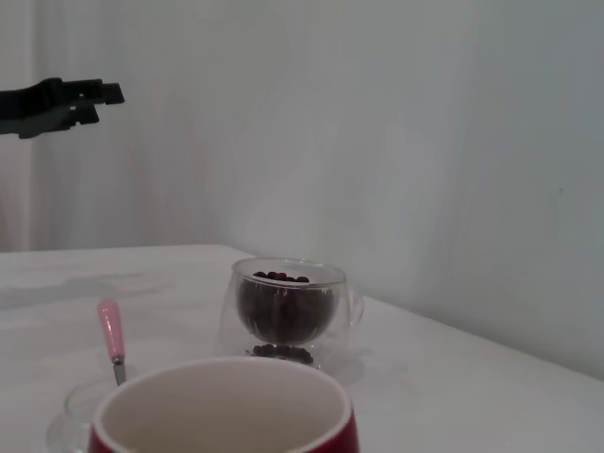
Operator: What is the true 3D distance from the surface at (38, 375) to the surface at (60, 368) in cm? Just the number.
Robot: 1.6
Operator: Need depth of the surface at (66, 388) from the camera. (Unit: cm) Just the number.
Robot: 39.1
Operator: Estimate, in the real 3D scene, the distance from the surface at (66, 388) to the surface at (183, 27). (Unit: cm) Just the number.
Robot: 64.8
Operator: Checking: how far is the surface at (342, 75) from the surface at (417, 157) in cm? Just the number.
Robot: 14.3
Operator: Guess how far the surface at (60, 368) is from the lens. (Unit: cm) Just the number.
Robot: 41.9
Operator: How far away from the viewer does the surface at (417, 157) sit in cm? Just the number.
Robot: 61.0
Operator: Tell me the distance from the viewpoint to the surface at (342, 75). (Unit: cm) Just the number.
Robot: 67.2
